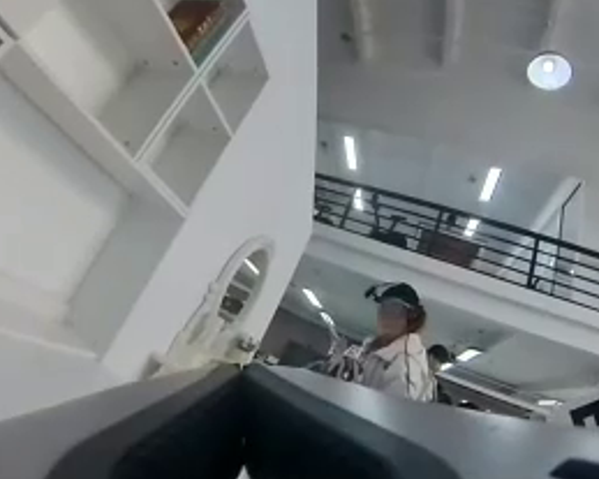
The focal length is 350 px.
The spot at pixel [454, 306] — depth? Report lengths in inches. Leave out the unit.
187.2
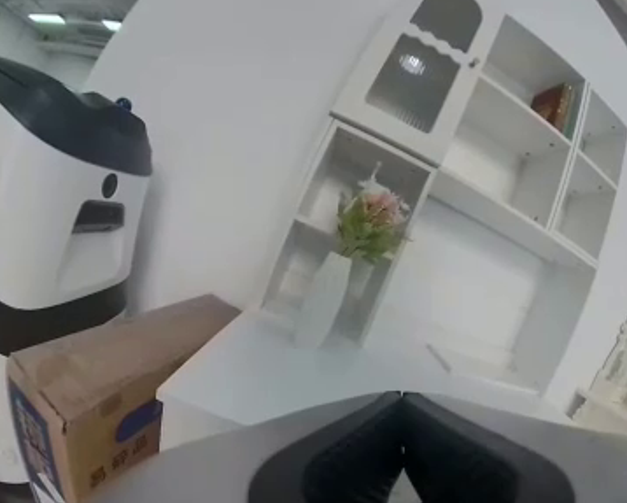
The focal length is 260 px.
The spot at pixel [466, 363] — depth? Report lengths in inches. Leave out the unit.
29.5
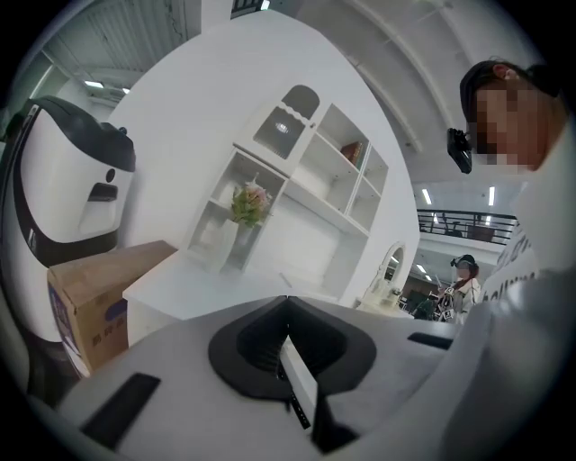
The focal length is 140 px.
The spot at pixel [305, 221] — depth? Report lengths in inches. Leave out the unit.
37.5
